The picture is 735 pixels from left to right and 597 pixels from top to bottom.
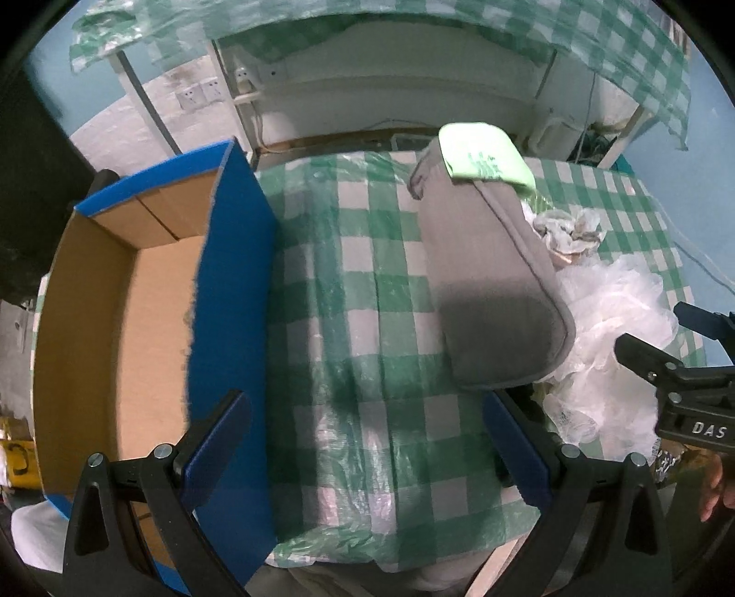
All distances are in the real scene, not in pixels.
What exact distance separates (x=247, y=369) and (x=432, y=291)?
15.5 centimetres

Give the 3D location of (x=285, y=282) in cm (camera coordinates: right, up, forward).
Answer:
(-7.0, 2.3, 24.0)

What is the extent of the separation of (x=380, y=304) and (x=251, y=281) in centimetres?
10.3

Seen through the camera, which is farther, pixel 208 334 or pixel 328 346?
pixel 328 346

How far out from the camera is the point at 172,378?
8.67 inches

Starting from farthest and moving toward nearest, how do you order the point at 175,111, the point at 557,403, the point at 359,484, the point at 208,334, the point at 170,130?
1. the point at 170,130
2. the point at 175,111
3. the point at 359,484
4. the point at 557,403
5. the point at 208,334

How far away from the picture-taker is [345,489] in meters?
0.183

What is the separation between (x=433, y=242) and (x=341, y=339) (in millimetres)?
105

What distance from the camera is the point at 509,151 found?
18.9cm

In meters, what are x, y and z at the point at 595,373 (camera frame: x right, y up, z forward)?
(0.154, -0.043, 0.139)

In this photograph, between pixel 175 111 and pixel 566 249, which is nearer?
pixel 566 249

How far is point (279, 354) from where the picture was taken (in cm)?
22.3

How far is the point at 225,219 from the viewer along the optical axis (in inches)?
5.92

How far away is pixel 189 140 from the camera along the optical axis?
0.662 meters

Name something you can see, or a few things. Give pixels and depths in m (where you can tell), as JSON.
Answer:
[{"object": "grey cushion", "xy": [487, 285], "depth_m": 0.174}, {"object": "green cloth", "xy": [483, 156], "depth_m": 0.191}, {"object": "tablecloth", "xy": [349, 257], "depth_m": 0.239}, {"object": "pouf", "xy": [611, 331]}, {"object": "white cabinet", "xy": [391, 83], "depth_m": 0.590}]

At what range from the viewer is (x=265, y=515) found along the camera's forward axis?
6.33 inches

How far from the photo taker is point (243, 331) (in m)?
0.177

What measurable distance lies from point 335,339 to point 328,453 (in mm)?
90
